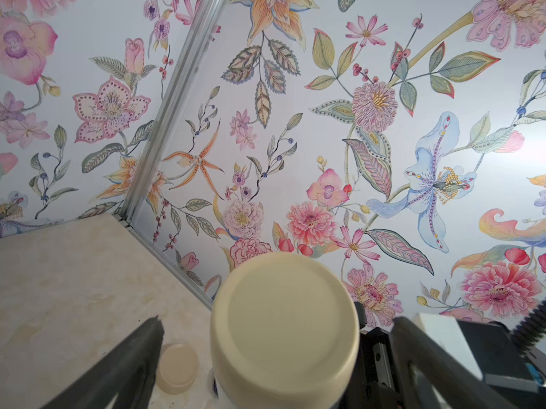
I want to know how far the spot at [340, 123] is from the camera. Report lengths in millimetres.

Approx. 521 millimetres

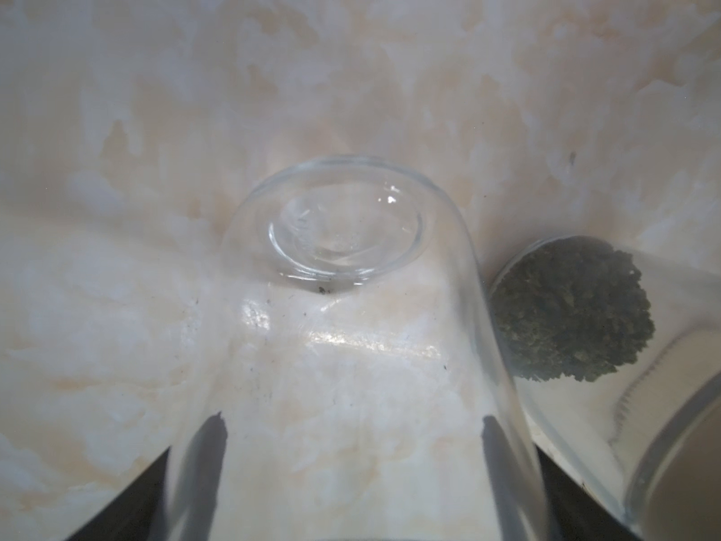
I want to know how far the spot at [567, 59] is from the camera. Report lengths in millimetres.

Approx. 130 millimetres

